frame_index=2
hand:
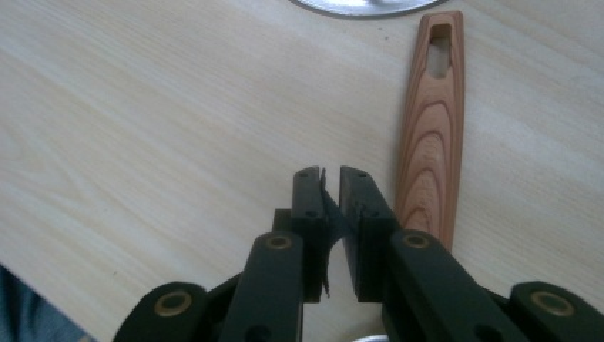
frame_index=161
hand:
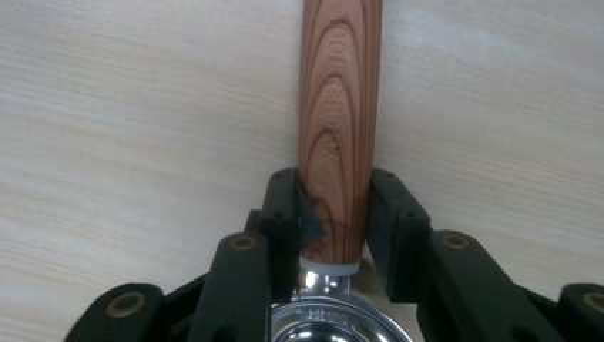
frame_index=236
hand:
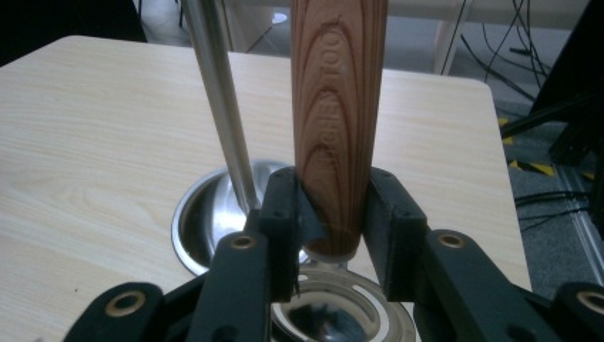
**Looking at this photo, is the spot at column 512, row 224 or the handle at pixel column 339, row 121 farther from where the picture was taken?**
spot at column 512, row 224

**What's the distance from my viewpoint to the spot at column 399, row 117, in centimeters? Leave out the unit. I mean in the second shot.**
11.0

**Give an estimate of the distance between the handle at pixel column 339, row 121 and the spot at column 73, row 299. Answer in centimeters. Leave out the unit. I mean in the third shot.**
28.5

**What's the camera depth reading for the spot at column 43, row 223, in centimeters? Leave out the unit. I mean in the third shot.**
30.5

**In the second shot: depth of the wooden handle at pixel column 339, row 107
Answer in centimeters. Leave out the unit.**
8.3

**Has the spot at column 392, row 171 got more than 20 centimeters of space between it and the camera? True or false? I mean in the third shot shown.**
True.

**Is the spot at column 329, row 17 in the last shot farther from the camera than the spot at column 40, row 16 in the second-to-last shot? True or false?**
False.

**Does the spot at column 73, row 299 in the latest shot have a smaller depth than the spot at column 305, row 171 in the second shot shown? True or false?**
False.

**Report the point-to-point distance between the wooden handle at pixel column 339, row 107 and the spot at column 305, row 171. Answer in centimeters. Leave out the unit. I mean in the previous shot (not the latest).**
2.1

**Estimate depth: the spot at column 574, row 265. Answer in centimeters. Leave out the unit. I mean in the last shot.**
99.1

